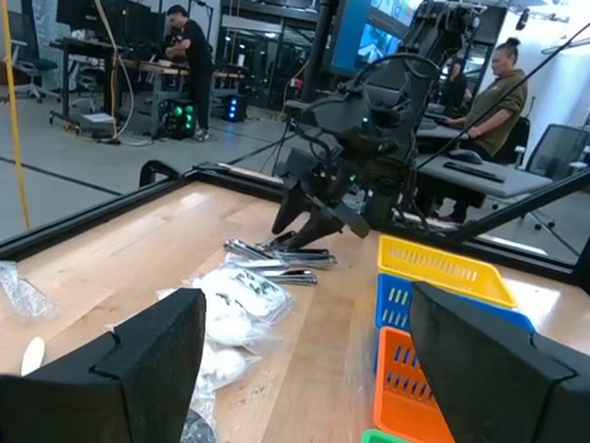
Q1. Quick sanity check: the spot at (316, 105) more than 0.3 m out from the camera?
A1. Yes

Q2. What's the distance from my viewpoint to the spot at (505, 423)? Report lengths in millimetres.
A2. Its depth is about 70 mm.

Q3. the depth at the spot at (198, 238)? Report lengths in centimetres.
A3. The depth is 57.7 cm.

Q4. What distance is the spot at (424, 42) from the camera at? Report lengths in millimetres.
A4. Depth: 620 mm.

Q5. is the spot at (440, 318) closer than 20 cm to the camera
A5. Yes

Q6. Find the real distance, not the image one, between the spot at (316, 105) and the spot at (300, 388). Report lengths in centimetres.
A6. It's about 34.5 cm.

